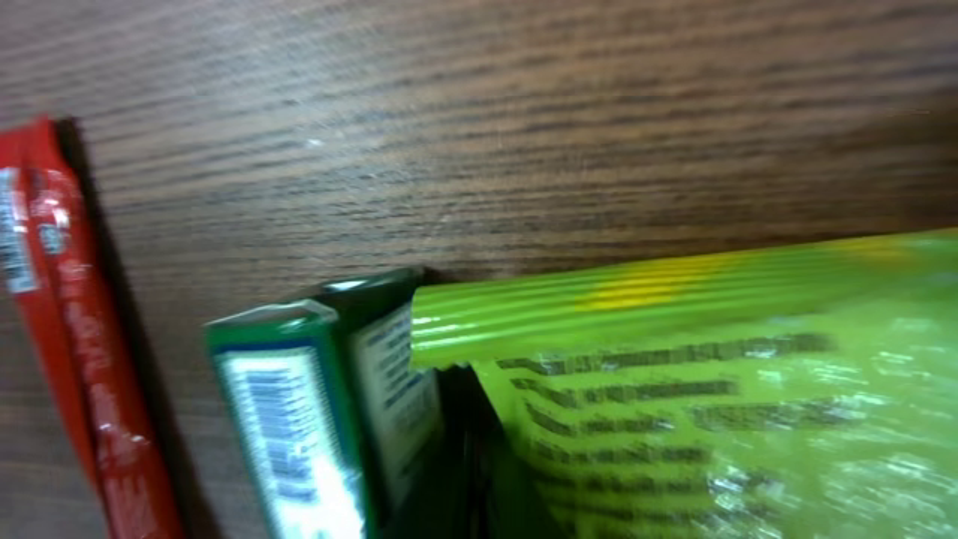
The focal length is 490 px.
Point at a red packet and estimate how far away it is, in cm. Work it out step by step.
Position in the image: (54, 274)
Edges: (37, 350), (119, 325)
Size in the image = sqrt((119 - 37)^2 + (350 - 325)^2) = 86 px
True size ≈ 2.4 cm
Distance from the camera = focal length * true size / size in the image = 490 * 2.4 / 86 = 13.7 cm
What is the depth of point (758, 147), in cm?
7.9
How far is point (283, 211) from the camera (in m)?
0.109
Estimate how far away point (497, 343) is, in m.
0.066
